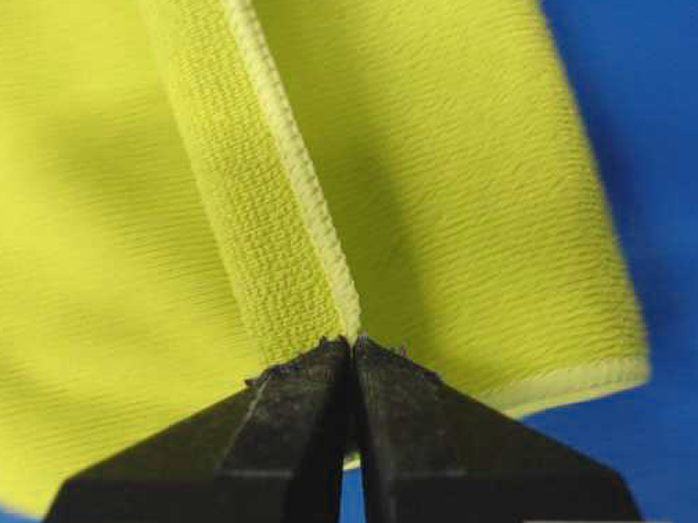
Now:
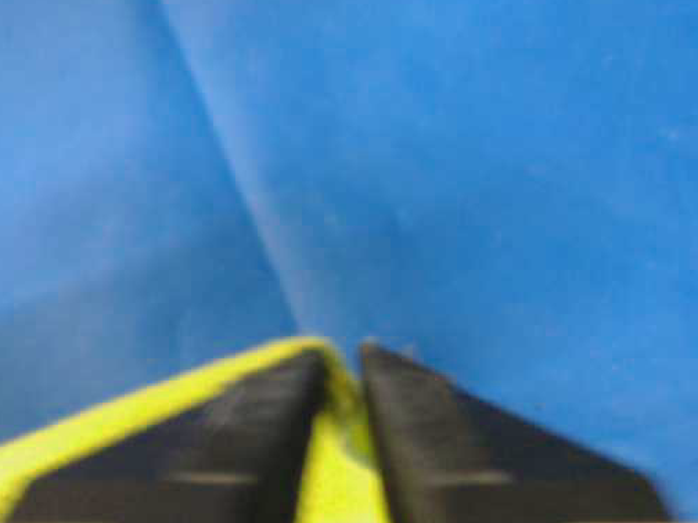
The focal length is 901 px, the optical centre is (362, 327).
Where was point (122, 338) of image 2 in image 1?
out of view
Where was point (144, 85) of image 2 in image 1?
out of view
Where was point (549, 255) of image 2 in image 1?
out of view
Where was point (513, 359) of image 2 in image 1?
out of view
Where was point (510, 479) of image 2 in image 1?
on the gripper
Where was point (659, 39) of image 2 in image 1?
out of view
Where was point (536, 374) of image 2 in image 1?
out of view
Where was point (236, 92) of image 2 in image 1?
out of view
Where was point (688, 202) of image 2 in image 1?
out of view
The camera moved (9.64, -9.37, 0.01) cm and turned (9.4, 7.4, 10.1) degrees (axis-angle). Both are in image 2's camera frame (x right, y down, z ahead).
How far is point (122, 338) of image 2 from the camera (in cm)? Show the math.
Match in image 1: out of view, so can't triangulate
Depth ≈ 24.3 cm
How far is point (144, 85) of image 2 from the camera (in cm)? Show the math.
Match in image 1: out of view, so can't triangulate
Depth ≈ 26.3 cm
